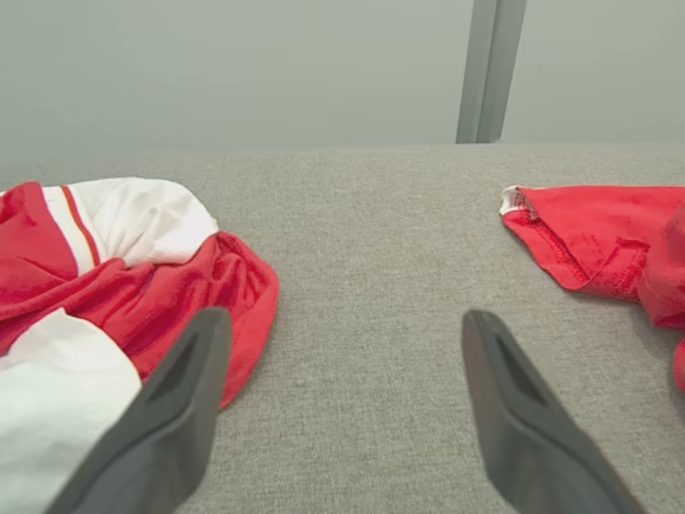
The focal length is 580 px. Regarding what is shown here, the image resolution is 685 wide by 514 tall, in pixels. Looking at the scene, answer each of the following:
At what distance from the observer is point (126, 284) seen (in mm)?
247

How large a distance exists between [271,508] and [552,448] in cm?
14.9

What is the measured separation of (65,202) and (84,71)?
20.72 inches

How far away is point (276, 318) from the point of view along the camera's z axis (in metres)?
0.281

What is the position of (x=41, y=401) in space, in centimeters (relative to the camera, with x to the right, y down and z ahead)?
(-9.5, 4.5, 17.5)

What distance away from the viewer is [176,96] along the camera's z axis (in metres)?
0.763

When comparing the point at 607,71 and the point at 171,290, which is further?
the point at 607,71

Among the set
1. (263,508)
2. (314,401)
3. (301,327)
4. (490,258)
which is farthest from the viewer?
(490,258)

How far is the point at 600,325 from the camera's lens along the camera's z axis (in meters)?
0.284

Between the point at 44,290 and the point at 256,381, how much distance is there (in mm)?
95

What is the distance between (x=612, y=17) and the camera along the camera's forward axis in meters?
0.795

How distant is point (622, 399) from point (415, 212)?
0.174 metres

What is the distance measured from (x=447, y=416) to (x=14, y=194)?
23.3 cm

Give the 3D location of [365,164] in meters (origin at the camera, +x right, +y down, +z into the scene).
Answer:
(0.017, -0.071, 0.451)

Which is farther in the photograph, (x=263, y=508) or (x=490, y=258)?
(x=490, y=258)

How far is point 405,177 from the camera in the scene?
42.7cm

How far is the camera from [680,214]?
277 millimetres

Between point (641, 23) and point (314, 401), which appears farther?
point (641, 23)

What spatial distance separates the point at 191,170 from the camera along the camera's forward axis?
1.443 ft

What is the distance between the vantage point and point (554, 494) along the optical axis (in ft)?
0.241

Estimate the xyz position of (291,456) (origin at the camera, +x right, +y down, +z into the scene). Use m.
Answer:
(-0.020, 0.077, 0.217)

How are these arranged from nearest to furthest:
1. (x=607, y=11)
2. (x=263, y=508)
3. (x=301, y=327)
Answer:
(x=263, y=508) < (x=301, y=327) < (x=607, y=11)

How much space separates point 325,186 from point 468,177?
10.6 centimetres
